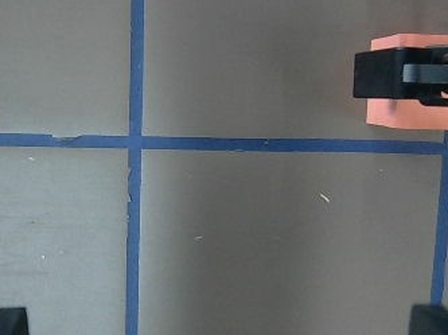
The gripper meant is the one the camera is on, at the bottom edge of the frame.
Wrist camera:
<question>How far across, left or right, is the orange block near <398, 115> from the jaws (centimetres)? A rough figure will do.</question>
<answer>Right: 13 centimetres.</answer>
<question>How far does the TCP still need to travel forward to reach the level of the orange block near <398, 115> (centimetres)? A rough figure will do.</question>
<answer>27 centimetres.</answer>
